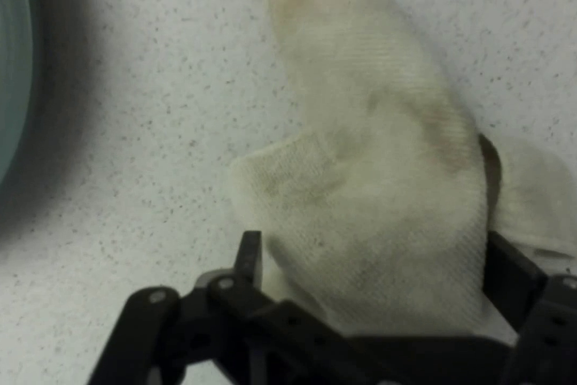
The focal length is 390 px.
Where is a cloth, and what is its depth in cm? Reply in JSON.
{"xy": [373, 202], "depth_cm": 17.0}
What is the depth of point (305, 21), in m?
0.176
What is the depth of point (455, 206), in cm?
16.0
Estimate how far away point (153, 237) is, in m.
0.224
